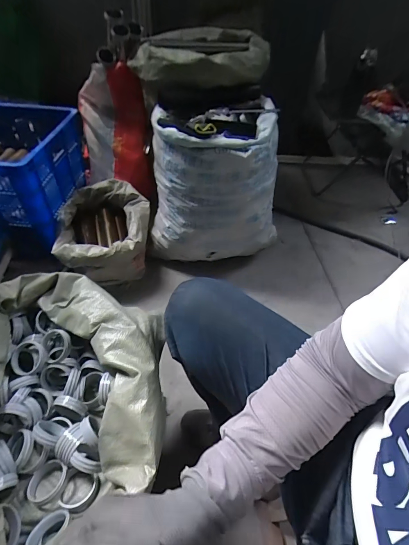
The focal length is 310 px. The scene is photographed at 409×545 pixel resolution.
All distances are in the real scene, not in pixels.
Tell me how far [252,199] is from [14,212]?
800mm

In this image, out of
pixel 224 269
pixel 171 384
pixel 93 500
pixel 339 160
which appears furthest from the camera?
pixel 339 160

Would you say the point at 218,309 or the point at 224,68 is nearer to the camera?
the point at 218,309

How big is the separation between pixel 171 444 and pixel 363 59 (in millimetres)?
1326

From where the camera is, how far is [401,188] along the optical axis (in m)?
1.566

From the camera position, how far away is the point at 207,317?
1.595ft

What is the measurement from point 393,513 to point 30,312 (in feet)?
2.088

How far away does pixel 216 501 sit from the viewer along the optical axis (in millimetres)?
291

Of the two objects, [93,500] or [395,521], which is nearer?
[395,521]

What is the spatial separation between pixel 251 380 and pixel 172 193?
0.700 m

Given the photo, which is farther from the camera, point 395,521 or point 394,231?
point 394,231

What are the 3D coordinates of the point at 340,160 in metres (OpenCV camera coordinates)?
(0.728, -0.599, 1.678)

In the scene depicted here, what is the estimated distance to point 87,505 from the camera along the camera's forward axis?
0.476 metres

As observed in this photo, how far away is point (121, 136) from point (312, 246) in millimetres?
893

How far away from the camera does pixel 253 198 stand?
99.8 centimetres

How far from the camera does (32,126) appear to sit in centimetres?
130.6

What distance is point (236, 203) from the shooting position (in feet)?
3.188

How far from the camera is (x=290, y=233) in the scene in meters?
1.344

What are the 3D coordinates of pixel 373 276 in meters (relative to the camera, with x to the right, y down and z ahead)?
(0.656, 0.017, 1.215)

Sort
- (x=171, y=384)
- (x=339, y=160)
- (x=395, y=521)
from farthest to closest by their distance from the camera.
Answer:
1. (x=339, y=160)
2. (x=171, y=384)
3. (x=395, y=521)

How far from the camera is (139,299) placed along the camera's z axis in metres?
1.098

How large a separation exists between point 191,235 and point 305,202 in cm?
65.0

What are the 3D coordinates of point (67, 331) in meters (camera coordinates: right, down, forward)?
(-0.256, 0.111, 0.586)
